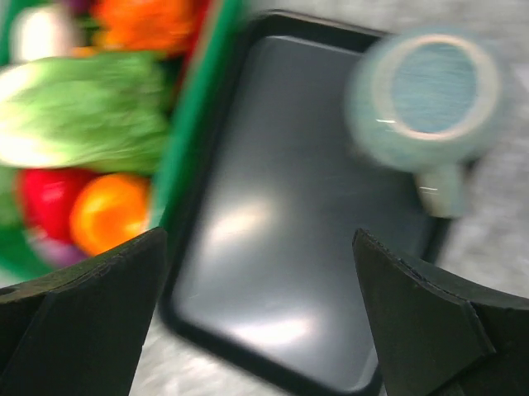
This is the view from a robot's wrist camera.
Question: Estimate the position of the teal mug with respect to the gripper's fingertips: three numbers x, y, z in cm, camera axes x right, y down, z forward.
Answer: (11.0, -8.2, 6.7)

